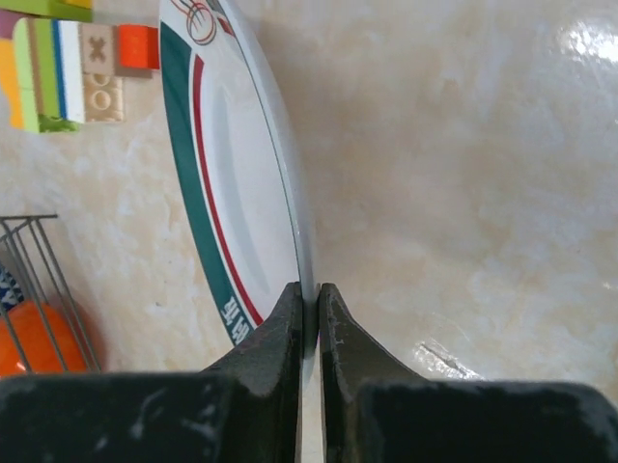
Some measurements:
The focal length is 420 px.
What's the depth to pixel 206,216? From where the picture was taken, pixel 206,216 is about 27.5 centimeters away.
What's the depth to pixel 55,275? From where the picture was taken, pixel 55,275 is about 41.7 centimeters away.
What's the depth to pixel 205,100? From where the picture was taken, pixel 205,100 is about 23.1 centimeters away.
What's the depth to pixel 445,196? From where the picture was taken, pixel 445,196 is about 20.5 centimeters away.
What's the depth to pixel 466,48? From where the picture was taken, pixel 466,48 is about 18.5 centimeters away.
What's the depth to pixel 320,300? From where the picture was taken, pixel 320,300 is about 12.5 centimeters away.
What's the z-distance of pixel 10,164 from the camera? Pixel 10,164 is at a depth of 41.2 centimeters.
